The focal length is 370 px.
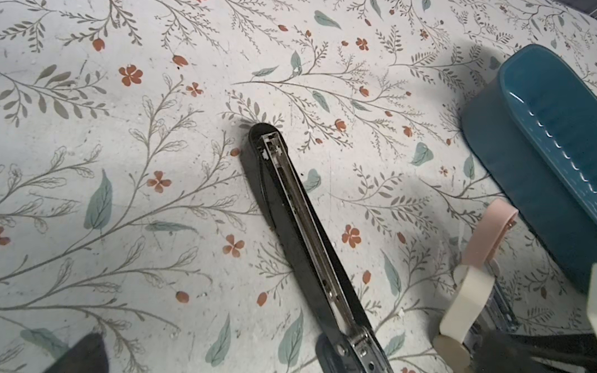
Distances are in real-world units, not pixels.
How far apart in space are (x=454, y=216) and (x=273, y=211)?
182 millimetres

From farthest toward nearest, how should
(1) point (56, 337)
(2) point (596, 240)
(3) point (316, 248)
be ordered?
(2) point (596, 240), (3) point (316, 248), (1) point (56, 337)

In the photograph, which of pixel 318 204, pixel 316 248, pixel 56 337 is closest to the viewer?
pixel 56 337

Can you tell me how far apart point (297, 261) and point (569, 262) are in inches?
11.00

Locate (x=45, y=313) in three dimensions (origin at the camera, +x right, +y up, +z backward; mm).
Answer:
(-130, -59, -199)

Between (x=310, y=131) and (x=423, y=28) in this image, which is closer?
(x=310, y=131)

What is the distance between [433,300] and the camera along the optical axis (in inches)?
12.08

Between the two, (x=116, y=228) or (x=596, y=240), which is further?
(x=596, y=240)

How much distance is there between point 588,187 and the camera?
1.423 feet

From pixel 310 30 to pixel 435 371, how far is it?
11.38 inches

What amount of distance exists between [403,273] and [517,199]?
159mm

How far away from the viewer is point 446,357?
0.285m

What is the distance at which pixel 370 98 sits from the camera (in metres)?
0.361

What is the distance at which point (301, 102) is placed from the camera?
32.2cm

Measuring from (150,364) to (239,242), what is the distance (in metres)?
0.081

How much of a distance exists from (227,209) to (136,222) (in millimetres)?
58

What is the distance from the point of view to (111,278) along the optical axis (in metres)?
0.217

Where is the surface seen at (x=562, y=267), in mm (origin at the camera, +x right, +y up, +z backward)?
(256, -71, -381)

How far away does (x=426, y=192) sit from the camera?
347 millimetres

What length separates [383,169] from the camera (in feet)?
1.097

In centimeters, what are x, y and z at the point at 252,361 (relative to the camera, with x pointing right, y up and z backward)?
(-2.7, -9.4, -23.5)

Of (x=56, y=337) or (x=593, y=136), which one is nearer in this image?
(x=56, y=337)

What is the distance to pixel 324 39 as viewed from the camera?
364 millimetres
